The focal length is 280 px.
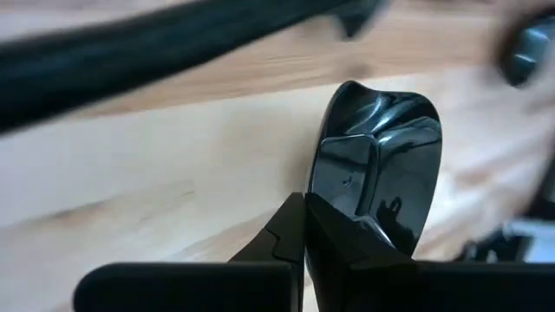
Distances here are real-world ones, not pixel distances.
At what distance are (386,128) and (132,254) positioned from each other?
0.160 metres

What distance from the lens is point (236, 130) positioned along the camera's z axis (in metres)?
0.172

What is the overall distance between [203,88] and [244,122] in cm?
3.3

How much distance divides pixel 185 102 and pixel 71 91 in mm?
50

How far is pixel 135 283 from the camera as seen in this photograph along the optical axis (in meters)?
0.035

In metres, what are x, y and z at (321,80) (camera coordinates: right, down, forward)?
(0.028, -0.053, 0.191)

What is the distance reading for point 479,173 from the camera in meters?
0.390

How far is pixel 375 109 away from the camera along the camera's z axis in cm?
12.7

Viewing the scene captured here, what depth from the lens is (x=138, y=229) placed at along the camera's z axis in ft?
0.536

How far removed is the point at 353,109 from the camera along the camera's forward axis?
125mm

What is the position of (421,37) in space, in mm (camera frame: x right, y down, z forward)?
(116, -99, 226)

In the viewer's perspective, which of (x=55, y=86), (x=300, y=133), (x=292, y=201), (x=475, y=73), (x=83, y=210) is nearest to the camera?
(x=292, y=201)

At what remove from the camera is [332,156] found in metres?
0.124

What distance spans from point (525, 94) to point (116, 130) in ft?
1.558

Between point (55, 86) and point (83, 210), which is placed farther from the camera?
point (83, 210)

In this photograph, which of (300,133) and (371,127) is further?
(300,133)

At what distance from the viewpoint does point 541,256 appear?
674mm

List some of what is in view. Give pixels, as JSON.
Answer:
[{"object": "glossy black squarish mini plate", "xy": [380, 165]}]
